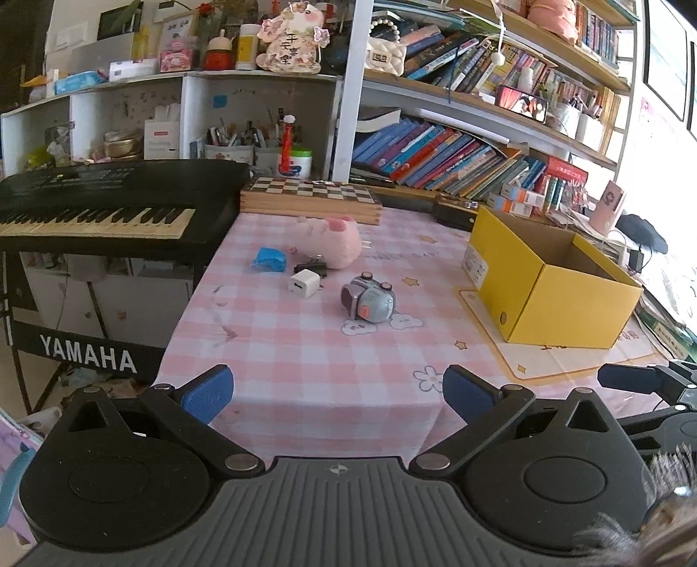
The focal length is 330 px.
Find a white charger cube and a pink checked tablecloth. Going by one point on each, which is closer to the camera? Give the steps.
White charger cube: pixel (303, 284), depth ~ 39.2 cm
Pink checked tablecloth: pixel (305, 349), depth ~ 32.8 cm
Compare the depths: 32.8 < 39.2
Closer to the camera: pink checked tablecloth
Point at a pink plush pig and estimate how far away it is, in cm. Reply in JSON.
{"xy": [333, 240], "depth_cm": 43.0}
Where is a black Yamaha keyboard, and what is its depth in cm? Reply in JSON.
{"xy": [99, 205], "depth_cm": 54.0}
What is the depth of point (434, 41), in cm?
62.7
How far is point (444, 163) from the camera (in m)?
0.826
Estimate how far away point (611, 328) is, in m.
0.366
